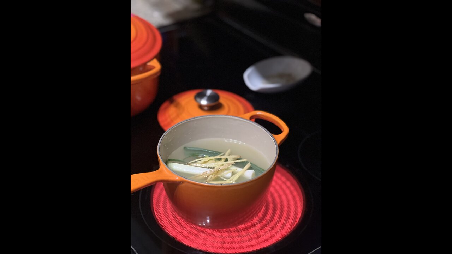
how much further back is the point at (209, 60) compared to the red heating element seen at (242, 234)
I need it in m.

0.442

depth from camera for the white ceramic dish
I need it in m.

1.252

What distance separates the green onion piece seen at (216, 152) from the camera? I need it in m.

0.920

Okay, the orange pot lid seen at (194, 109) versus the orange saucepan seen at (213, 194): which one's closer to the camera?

orange saucepan

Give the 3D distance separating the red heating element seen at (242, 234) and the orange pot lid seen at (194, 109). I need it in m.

0.319

